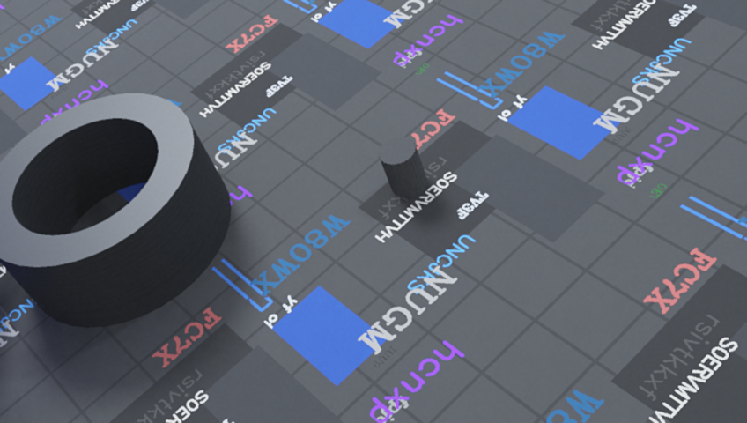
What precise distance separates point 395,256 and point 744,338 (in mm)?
155

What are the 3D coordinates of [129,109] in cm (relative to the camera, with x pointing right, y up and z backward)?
(-12.3, 5.1, -50.9)

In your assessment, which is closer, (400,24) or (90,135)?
(90,135)

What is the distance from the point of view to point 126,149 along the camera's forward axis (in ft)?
1.722

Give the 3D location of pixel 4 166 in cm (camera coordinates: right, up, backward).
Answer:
(-18.5, 2.2, -50.6)

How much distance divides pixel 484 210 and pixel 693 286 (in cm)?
10.2

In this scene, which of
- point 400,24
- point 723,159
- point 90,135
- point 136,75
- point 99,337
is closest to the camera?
point 723,159

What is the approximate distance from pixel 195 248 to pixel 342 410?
0.115 meters

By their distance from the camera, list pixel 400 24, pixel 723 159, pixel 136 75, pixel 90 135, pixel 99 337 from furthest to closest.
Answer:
pixel 136 75, pixel 400 24, pixel 90 135, pixel 99 337, pixel 723 159

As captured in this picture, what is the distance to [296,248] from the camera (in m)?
0.482

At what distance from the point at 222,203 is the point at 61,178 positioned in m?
0.090

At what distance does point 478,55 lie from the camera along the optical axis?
538 millimetres

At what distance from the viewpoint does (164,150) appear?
480mm

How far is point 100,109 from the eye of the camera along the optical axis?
20.29 inches

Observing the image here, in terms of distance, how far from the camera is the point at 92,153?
52.4cm

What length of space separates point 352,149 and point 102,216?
0.139 m

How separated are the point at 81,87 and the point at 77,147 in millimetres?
113

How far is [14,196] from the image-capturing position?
490mm

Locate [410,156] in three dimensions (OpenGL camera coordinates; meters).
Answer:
(0.017, 0.025, -0.467)

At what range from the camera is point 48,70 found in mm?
642

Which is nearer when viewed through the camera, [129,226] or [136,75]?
[129,226]

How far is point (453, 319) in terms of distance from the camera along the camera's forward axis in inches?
16.91

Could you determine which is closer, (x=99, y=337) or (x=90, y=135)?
(x=99, y=337)
